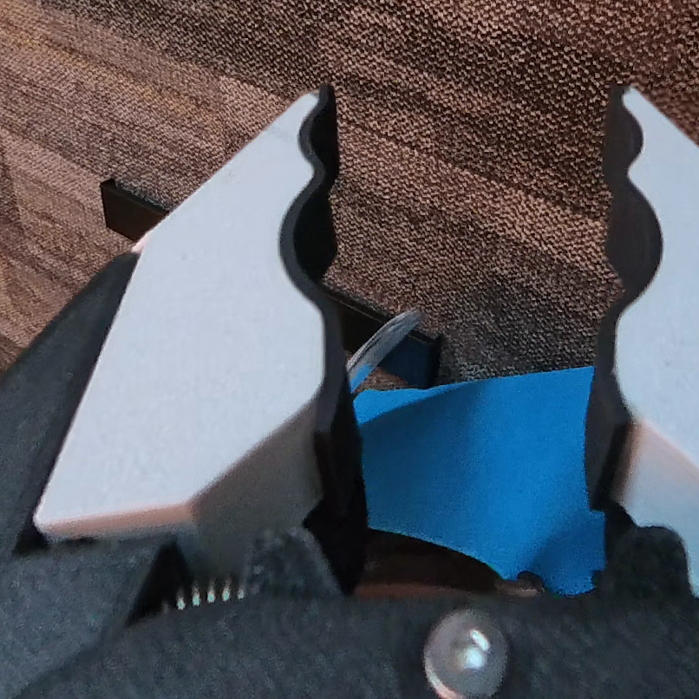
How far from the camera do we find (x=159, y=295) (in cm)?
9.1

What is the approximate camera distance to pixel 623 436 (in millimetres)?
71

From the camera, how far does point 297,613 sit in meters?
0.060

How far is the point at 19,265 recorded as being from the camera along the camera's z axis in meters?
1.426

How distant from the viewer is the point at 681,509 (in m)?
0.068

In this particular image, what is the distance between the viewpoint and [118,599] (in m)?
0.067

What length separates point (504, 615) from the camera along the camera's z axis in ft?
0.186

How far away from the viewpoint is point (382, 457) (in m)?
0.726
